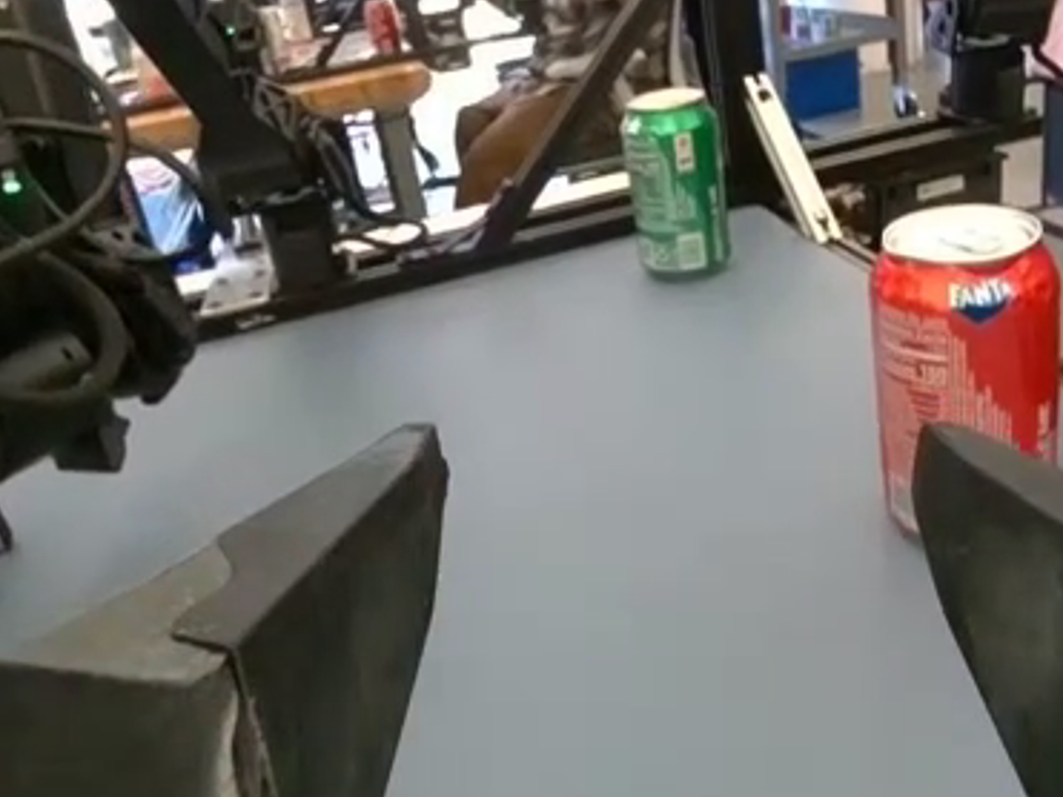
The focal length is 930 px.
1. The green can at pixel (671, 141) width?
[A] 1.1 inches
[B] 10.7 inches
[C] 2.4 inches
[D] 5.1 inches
C
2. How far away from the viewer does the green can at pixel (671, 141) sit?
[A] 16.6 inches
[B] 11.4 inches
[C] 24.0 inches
C
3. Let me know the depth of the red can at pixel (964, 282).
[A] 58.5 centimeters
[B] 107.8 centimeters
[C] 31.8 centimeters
C
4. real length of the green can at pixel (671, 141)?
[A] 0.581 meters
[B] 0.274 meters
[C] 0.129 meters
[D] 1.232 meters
C
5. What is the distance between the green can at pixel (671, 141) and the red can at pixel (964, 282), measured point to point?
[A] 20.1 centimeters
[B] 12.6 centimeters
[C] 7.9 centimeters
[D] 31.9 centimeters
D
